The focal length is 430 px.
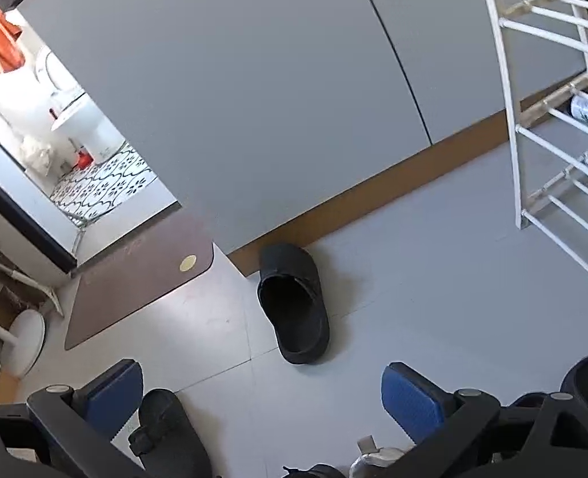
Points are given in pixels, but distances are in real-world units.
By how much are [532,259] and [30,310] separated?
1.530 meters

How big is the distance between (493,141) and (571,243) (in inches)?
11.96

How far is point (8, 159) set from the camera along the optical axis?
1322mm

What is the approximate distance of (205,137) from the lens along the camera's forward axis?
2.328 ft

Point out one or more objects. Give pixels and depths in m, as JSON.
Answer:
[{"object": "stray black clog", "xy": [294, 305], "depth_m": 0.769}]

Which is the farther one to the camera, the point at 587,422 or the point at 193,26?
the point at 193,26

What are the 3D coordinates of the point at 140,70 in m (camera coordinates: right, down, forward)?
(-0.241, -0.274, 0.612)

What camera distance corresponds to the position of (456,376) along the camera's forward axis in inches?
22.40

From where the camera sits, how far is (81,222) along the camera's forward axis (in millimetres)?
1672

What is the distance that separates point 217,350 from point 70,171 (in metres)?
2.421

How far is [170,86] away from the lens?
641 mm

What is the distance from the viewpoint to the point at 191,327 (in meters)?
0.919

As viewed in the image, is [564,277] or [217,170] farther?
[217,170]

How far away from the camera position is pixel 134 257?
4.170 ft

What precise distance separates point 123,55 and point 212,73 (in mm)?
148

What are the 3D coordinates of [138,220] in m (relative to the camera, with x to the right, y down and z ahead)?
(-0.529, -0.066, 1.384)

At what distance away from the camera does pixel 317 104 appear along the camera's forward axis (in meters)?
0.712

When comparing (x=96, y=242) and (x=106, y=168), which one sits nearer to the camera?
(x=96, y=242)
